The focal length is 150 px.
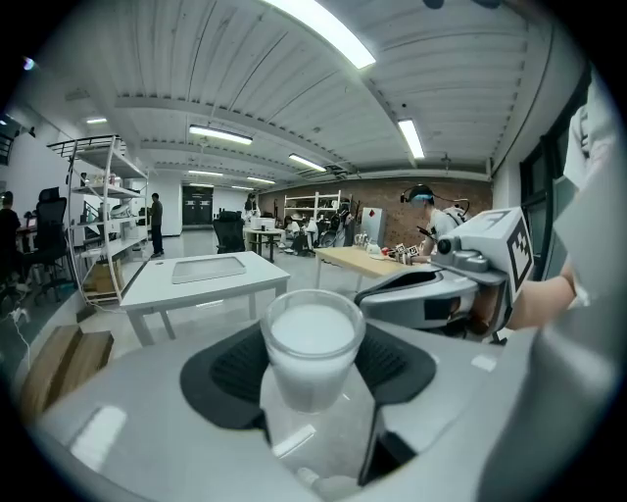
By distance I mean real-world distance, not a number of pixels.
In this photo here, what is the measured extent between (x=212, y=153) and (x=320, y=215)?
3.358m

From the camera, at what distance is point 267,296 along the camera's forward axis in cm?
161.1

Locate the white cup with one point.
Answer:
[312,337]

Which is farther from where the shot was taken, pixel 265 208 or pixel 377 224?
pixel 265 208

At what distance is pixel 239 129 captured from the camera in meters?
1.987

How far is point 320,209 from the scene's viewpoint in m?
4.129

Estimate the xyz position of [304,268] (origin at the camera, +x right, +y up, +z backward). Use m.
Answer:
(-0.175, -0.342, -2.740)

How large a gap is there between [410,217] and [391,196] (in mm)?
689

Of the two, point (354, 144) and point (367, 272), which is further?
point (354, 144)

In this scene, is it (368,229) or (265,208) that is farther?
(265,208)

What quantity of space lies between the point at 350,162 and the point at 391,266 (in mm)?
3329

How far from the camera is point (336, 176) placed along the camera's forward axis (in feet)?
12.956

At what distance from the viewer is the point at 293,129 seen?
2.163 metres

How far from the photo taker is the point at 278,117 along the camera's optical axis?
178.7 cm

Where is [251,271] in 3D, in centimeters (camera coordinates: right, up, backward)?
(-30.6, -10.4, -69.2)

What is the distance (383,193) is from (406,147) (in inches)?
58.10

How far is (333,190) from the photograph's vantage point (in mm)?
4355

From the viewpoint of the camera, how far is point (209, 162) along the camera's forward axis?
3538 mm
